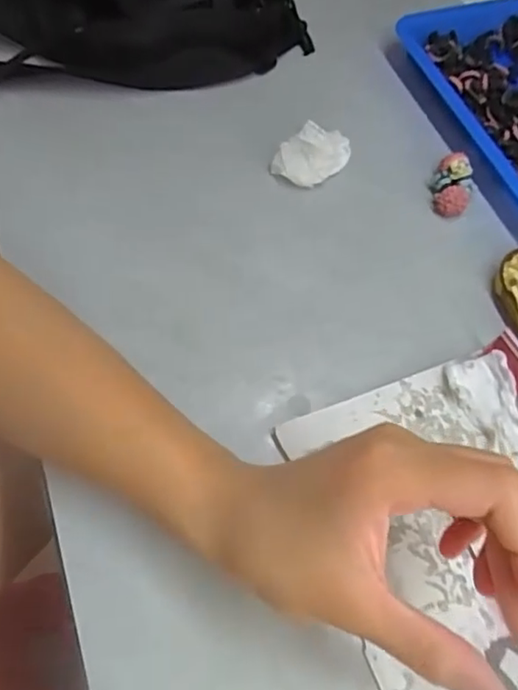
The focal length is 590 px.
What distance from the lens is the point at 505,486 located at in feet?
0.61

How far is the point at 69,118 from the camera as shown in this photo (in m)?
0.39

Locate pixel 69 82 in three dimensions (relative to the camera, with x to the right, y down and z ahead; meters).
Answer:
(-0.128, -0.178, 0.394)

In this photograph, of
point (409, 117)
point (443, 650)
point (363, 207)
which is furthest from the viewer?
point (409, 117)

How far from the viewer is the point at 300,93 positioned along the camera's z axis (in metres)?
0.42

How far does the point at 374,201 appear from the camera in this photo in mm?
368

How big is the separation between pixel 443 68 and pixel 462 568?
32.7 cm

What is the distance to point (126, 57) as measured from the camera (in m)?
0.38

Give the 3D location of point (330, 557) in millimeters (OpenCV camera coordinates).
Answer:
(24, 72, 203)

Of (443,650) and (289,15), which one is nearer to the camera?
(443,650)

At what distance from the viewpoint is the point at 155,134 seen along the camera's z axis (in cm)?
39.4

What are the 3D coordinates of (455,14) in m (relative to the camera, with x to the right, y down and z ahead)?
(0.147, -0.248, 0.425)

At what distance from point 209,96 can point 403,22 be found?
155 mm

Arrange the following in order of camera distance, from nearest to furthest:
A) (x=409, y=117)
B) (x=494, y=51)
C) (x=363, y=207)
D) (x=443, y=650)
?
1. (x=443, y=650)
2. (x=363, y=207)
3. (x=409, y=117)
4. (x=494, y=51)

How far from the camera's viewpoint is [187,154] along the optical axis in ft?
1.29

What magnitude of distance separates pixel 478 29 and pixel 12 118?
1.144 feet

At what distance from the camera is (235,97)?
41.1cm

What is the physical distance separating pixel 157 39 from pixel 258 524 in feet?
1.02

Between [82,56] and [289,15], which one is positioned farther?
[289,15]

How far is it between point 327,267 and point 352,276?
0.052ft

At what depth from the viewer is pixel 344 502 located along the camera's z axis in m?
0.20

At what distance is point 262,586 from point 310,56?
374 millimetres

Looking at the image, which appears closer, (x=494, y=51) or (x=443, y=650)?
(x=443, y=650)
